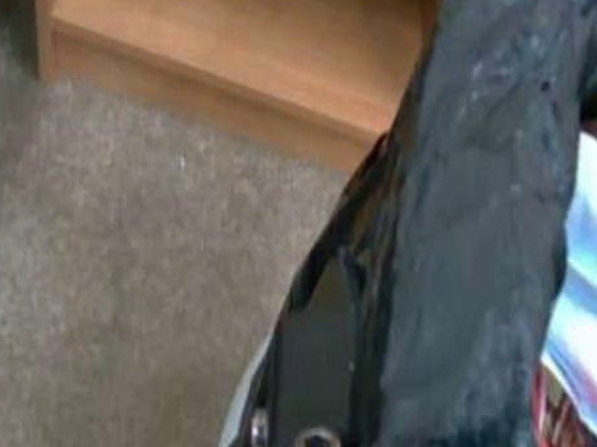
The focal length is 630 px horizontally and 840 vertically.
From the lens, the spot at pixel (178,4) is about 625 mm away.
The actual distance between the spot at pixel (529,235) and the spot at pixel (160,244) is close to 528 mm.
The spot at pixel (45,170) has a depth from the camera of 583 mm.
